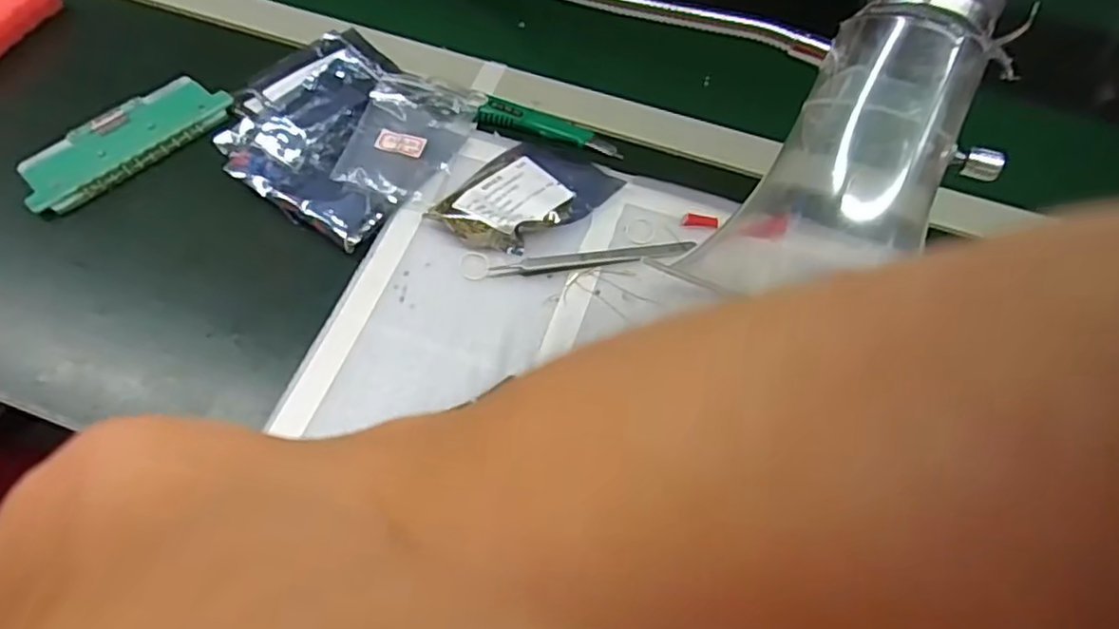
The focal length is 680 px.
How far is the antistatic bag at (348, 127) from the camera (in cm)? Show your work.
Edge pixels: (257, 75), (426, 182)
Real size across the view: about 15.1 cm
Size in the image = sqrt((426 - 257)^2 + (182 - 75)^2) = 200 px
Distance from the camera = focal length * real size / size in the image = 680 * 15.1 / 200 = 51.3 cm
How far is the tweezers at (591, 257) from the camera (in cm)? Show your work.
Edge pixels: (486, 271), (695, 245)
Real size across the view: about 14.5 cm
Size in the image = sqrt((695 - 486)^2 + (271 - 245)^2) = 211 px
Distance from the camera = focal length * real size / size in the image = 680 * 14.5 / 211 = 46.7 cm
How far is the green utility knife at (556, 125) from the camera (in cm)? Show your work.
Edge pixels: (475, 118), (622, 154)
Real size across the view: about 11.8 cm
Size in the image = sqrt((622 - 475)^2 + (154 - 118)^2) = 151 px
Distance from the camera = focal length * real size / size in the image = 680 * 11.8 / 151 = 53.1 cm
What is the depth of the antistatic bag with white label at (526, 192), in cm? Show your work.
Edge pixels: (428, 215), (624, 182)
Real size across the view: about 14.1 cm
Size in the image = sqrt((624 - 428)^2 + (215 - 182)^2) = 199 px
Distance from the camera = focal length * real size / size in the image = 680 * 14.1 / 199 = 48.2 cm
